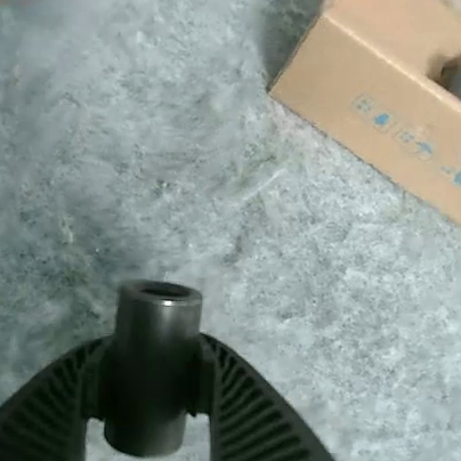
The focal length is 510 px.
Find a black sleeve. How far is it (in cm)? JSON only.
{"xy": [156, 314], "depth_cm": 11.0}
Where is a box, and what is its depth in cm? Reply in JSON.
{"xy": [394, 120], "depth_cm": 21.3}
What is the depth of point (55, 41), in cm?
21.8
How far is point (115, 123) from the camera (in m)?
0.212
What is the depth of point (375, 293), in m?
0.217
